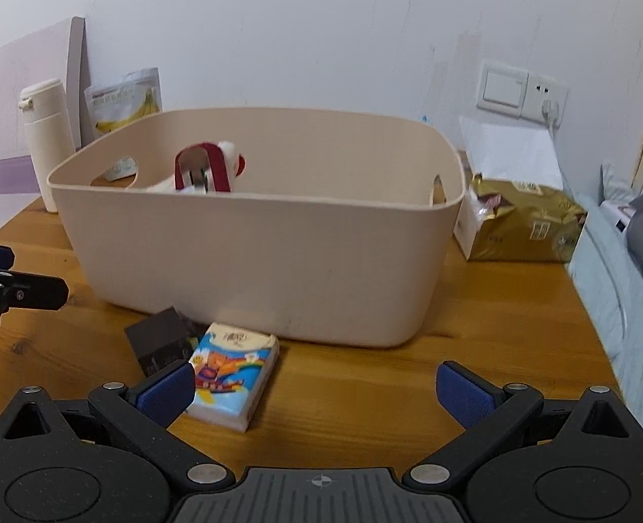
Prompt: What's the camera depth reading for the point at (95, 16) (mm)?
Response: 566 mm.

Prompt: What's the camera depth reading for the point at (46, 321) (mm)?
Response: 269 mm.

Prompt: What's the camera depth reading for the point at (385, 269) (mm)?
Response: 206 mm.

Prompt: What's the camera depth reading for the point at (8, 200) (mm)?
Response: 718 mm.

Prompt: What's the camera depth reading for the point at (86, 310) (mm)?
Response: 283 mm.

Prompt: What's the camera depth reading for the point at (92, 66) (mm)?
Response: 634 mm.

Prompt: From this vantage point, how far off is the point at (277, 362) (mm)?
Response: 252 mm.

